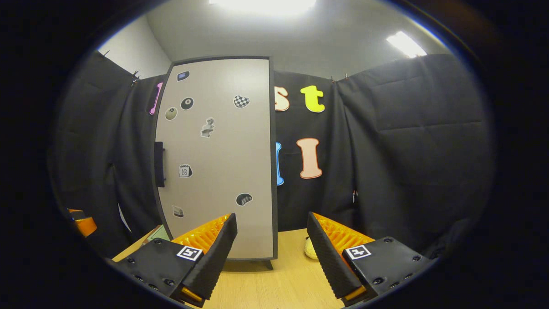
Q1. Point (354, 107) and point (306, 81): which one is nearer to the camera?
A1. Point (354, 107)

Q2. When you look at this picture and think about how far things are from the camera, which would you say is nearer, point (302, 157) or point (154, 127)?
A2. Point (154, 127)

Q3. how much behind point (268, 136) is point (282, 62)
A3. About 74.3 cm

Q4. how far apart point (282, 62) and point (302, 157)
A4. About 106.0 cm

